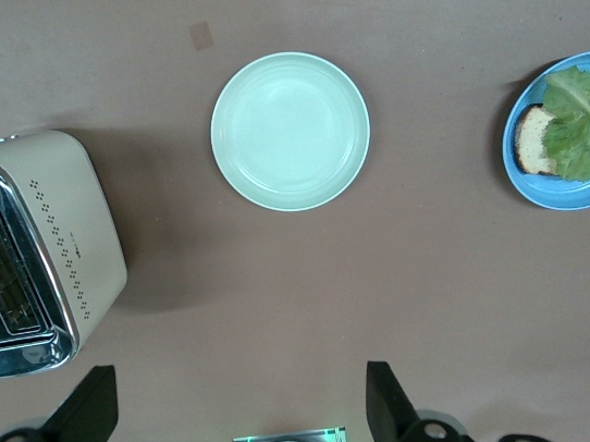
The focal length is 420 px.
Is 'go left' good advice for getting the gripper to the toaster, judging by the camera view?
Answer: yes
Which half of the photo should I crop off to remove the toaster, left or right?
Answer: left
